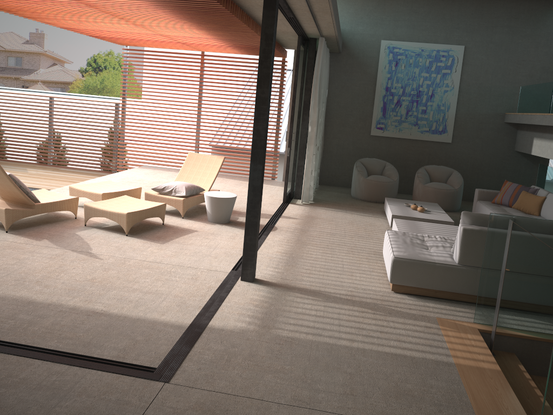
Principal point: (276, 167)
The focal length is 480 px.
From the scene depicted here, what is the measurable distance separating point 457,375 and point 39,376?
2690mm

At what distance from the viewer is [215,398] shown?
2.78m

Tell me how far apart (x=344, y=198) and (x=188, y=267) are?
5065mm

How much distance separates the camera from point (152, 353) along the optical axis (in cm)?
324

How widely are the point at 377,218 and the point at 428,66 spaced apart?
13.3 feet

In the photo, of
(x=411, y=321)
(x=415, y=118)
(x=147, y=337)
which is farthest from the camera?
(x=415, y=118)

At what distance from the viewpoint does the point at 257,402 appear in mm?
2775

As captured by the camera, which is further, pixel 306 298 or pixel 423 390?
pixel 306 298

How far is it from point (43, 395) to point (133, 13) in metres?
5.08

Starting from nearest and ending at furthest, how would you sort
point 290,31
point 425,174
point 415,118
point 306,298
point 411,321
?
point 411,321 < point 306,298 < point 290,31 < point 425,174 < point 415,118

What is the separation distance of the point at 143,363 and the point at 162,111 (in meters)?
8.80

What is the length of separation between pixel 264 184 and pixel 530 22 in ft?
21.1

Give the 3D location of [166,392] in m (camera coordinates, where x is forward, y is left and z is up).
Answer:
(2.80, 0.65, -1.32)

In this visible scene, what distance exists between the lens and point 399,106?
1037 centimetres

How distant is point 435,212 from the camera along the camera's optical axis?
7.56m

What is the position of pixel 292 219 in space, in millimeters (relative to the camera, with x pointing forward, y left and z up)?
(7336, -245, -794)

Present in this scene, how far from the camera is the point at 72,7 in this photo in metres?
6.44

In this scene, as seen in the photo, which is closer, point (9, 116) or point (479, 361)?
point (479, 361)

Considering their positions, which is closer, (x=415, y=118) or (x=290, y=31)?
(x=290, y=31)

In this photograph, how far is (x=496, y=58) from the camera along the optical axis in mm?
9984

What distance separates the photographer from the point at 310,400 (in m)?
2.85

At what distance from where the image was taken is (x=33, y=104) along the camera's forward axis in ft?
65.7

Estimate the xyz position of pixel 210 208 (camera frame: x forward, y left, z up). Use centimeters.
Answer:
(671, 92, -57)
